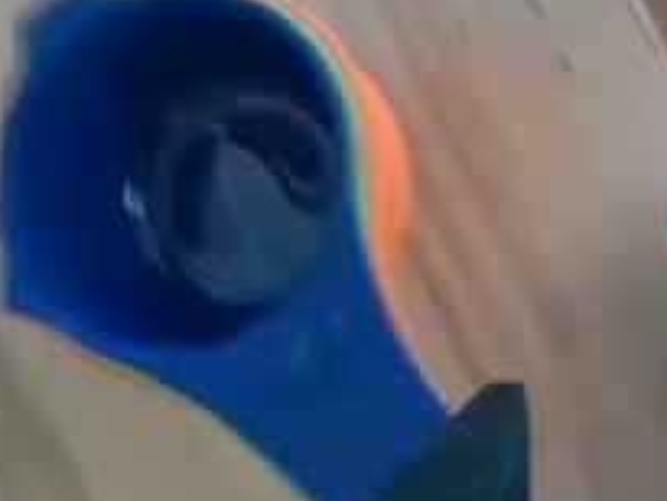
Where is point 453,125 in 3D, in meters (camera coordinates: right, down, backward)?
(0.031, -0.031, -0.260)

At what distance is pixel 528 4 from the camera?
0.255 m

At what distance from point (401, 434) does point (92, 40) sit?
0.339ft

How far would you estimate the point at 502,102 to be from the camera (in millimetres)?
256

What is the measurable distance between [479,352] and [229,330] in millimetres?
64

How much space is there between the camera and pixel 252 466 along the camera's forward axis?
0.273 metres

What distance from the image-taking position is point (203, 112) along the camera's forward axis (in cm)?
26.0

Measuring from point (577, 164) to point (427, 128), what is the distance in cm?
3.9

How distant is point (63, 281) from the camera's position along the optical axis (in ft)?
0.756

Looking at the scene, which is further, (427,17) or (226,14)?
(427,17)

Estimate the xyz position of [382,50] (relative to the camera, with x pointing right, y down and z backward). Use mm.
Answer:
(13, -50, -267)

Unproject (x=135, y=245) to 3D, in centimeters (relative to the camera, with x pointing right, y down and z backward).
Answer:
(-4.4, -0.1, -25.5)

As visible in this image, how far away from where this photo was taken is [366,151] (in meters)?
0.210

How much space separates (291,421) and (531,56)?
0.109m

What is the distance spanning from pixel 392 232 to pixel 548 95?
0.052m

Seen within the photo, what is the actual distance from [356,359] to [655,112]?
9.9 cm

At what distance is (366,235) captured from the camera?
20.9cm

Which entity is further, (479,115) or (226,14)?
(479,115)

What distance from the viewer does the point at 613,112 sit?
0.810ft

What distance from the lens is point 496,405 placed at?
97mm
